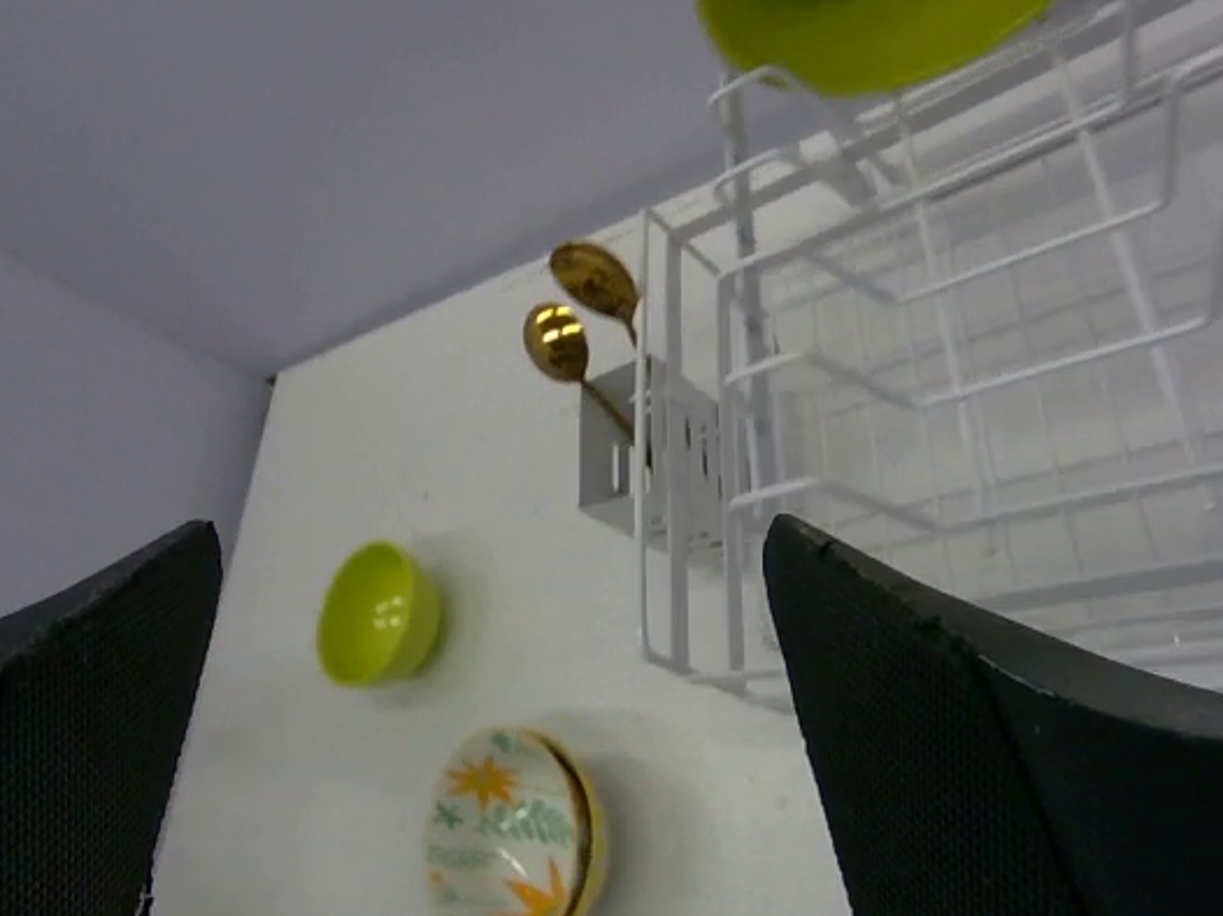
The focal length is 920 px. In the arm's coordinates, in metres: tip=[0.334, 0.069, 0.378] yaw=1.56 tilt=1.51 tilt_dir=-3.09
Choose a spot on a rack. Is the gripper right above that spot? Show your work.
Rack: pixel (956, 354)
Where the gripper would land: (1146, 823)
Offset right in the picture ≈ -0.007 m
Offset up in the picture ≈ 0.238 m
Picture right, in the arm's axes = (cos(yaw), sin(yaw)) = (cos(1.56), sin(1.56)) = (0.011, 1.000)
Picture up, in the arm's axes = (-sin(yaw), cos(yaw)) = (-1.000, 0.011)
Move = offset right × picture right + offset up × picture up = -0.007 × (0.011, 1.000) + 0.238 × (-1.000, 0.011) = (-0.238, -0.004) m
Target = tip + move = (0.334, 0.069) + (-0.238, -0.004) = (0.096, 0.065) m
Distance to move = √((-0.238)² + (-0.004)²) = 0.238 m
Lined up (within 0.02 m)? 0.238 ≥ 0.02, so no
